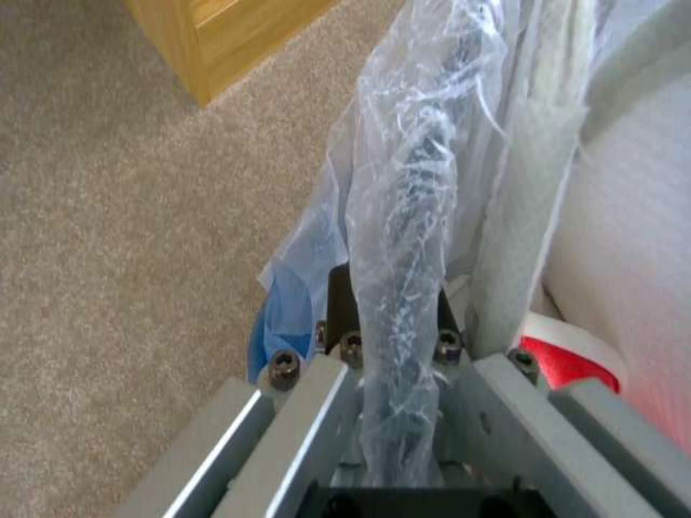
What's the z-distance of the spot at pixel (175, 148) from the camera in centimetres? Don't use digits.
Forty-four centimetres.

Please estimate how far the spot at pixel (185, 403) lies from the spot at pixel (175, 148). (Unit: centimetres) Don't use digits.
Twenty-four centimetres.

Work out how far the spot at pixel (224, 200) is from the camera's viewpoint. (Unit: centimetres) Don't use digits.
Forty-three centimetres.

Find the difference in distance from the camera, the spot at pixel (185, 403) versus the spot at pixel (386, 407). (Unit: centimetres) Don't use digits.
Twenty-six centimetres.

Estimate the true distance between the spot at pixel (522, 408) and the spot at pixel (224, 200). (Unit: centimetres) Don't use digits.
Forty-one centimetres.

